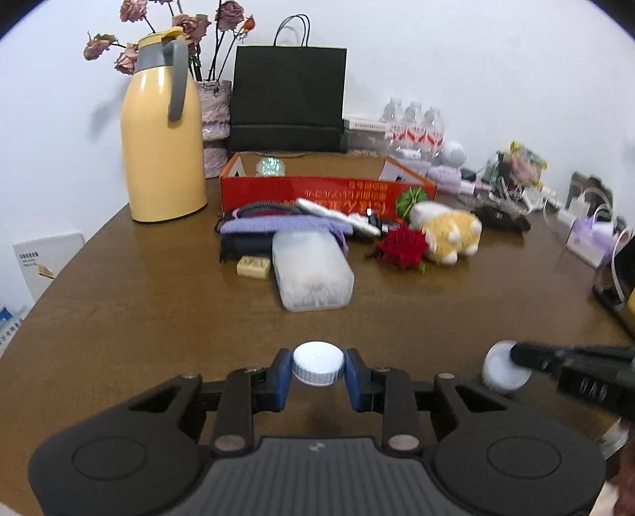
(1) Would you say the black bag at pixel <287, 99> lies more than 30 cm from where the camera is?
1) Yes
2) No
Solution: 1) Yes
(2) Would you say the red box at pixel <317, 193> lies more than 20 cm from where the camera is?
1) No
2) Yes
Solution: 2) Yes
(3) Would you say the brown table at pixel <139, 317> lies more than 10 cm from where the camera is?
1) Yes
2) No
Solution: 1) Yes
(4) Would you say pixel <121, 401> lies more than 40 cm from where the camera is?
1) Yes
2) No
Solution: 2) No
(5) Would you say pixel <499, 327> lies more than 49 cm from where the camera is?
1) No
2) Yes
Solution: 1) No
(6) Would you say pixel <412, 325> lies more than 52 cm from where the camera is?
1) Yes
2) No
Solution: 2) No
